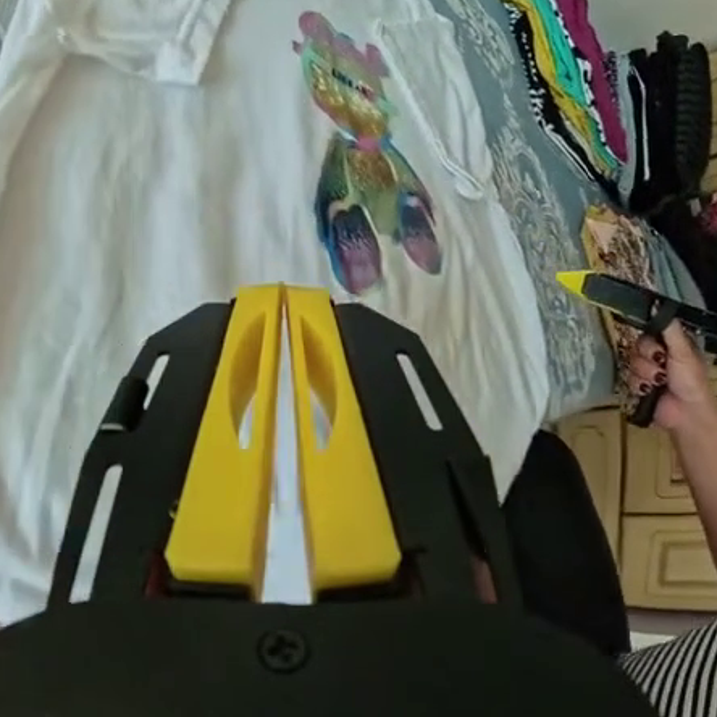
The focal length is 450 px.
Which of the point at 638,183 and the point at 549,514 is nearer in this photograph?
the point at 549,514

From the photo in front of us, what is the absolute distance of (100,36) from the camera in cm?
17.8

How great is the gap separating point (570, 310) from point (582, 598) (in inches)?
15.49

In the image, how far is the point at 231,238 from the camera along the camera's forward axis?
0.235 metres

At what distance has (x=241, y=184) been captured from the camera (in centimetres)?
24.2

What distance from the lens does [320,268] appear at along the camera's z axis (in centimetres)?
28.0

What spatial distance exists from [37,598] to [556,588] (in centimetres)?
43.8

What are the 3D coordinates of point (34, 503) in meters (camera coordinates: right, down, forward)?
(-0.129, 0.063, 0.150)

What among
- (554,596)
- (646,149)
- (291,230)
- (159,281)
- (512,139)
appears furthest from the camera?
(646,149)

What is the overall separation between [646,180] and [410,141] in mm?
872

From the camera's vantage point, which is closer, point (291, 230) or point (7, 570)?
point (7, 570)

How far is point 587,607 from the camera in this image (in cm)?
40.1

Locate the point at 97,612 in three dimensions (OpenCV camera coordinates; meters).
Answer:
(-0.033, 0.035, 0.049)

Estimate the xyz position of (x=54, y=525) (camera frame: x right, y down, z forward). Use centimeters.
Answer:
(-12.3, 7.4, 15.5)

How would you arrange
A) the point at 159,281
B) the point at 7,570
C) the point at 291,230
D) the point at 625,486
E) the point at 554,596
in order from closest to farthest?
1. the point at 7,570
2. the point at 159,281
3. the point at 291,230
4. the point at 554,596
5. the point at 625,486

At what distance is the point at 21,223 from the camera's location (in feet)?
0.506

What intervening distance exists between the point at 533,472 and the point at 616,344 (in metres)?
0.458

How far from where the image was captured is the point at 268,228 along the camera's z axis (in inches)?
10.01

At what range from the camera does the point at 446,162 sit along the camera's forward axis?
0.410 meters

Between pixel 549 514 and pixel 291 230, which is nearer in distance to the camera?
pixel 291 230

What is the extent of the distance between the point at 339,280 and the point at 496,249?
9.68 inches

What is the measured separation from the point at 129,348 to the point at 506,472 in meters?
0.353

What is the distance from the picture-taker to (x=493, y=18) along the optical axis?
0.659 metres
